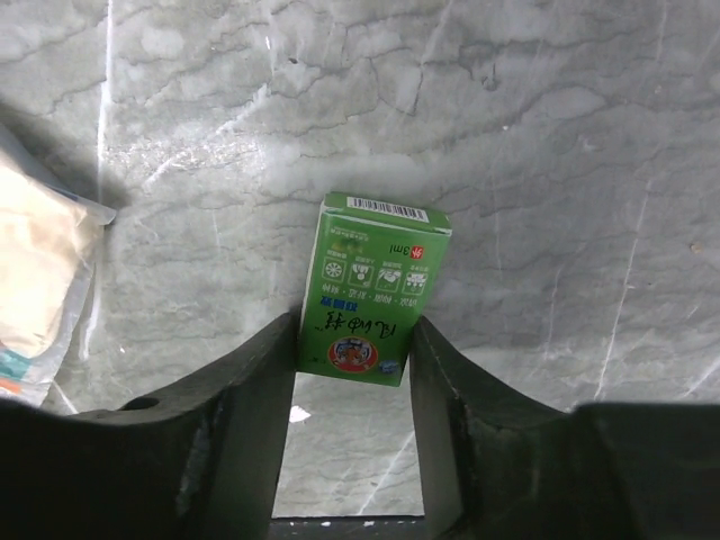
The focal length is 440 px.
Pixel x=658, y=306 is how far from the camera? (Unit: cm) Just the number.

14.7

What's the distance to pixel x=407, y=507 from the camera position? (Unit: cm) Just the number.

20.8

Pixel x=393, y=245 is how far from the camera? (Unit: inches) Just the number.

4.7

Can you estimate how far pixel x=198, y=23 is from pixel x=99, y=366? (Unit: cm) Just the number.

12.5

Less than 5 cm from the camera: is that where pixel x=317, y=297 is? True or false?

False.

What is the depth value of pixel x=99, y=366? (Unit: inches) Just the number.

6.4

